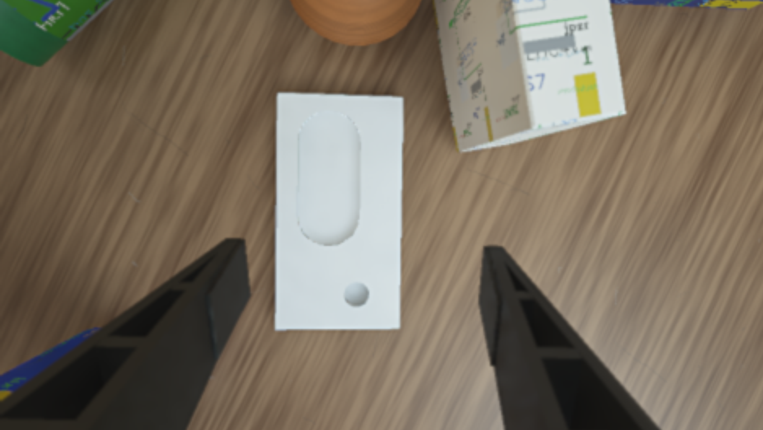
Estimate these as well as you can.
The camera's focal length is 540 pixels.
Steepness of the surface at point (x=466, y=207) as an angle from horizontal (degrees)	0°
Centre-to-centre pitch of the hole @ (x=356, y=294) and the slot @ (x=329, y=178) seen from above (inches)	2.1 inches
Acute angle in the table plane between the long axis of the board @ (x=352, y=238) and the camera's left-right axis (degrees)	89°
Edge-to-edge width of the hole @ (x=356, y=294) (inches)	0.4 inches
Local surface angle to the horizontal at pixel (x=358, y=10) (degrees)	49°
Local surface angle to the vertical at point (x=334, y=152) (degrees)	90°
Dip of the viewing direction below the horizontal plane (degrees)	86°
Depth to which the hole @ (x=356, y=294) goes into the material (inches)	0.2 inches
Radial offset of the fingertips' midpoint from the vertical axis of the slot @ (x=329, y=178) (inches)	1.1 inches
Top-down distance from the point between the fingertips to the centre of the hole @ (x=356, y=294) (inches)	1.1 inches
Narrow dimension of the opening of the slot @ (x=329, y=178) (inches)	1.1 inches
